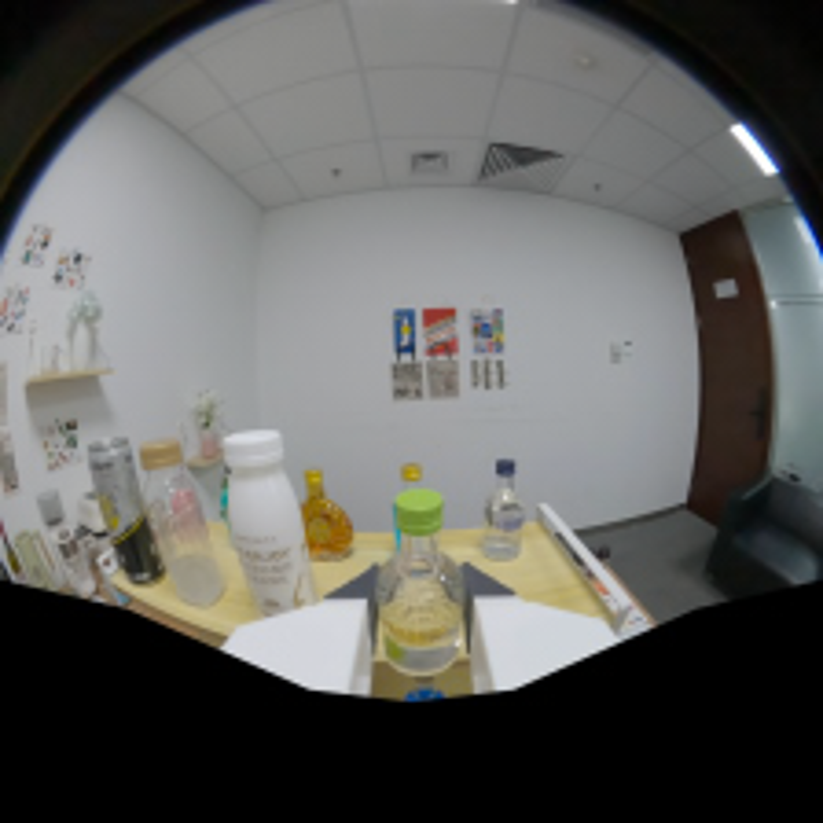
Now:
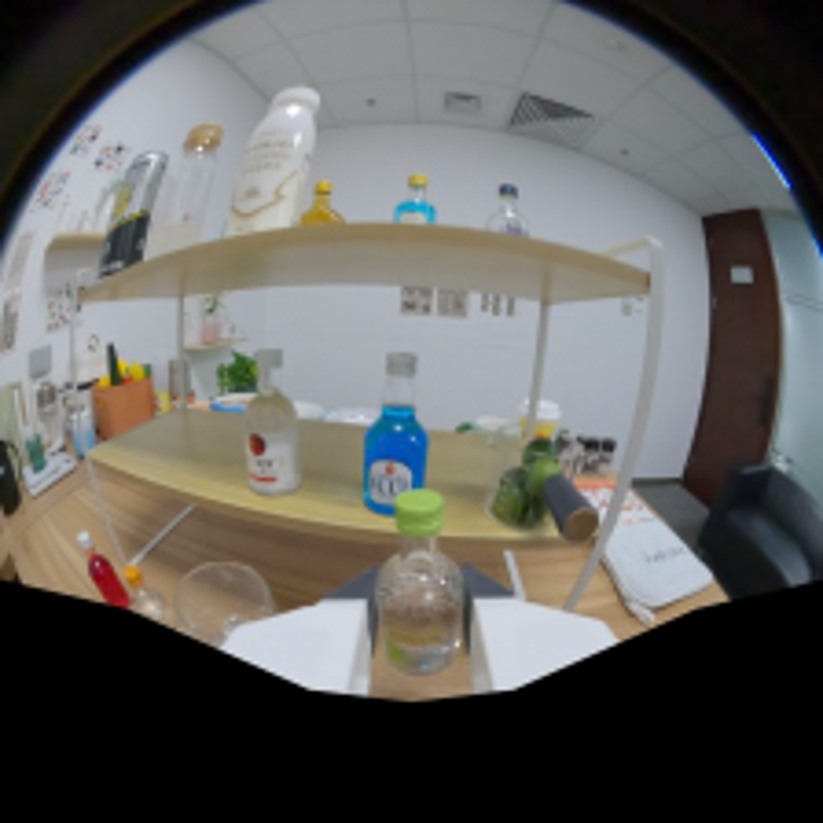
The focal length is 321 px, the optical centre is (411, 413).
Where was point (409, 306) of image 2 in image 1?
[401, 393]
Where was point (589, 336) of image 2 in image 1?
[581, 392]
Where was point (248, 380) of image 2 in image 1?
hidden
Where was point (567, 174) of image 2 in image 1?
[542, 223]
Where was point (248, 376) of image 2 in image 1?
hidden
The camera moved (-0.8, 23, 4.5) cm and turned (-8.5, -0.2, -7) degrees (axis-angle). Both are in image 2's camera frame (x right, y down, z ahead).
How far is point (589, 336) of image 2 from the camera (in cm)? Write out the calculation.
In image 1: (581, 392)
Lens distortion: too large to triangulate
Estimated depth ≈ 186.3 cm
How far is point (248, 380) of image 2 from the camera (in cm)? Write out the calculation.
In image 1: hidden, so can't triangulate
Estimated depth ≈ 135.2 cm
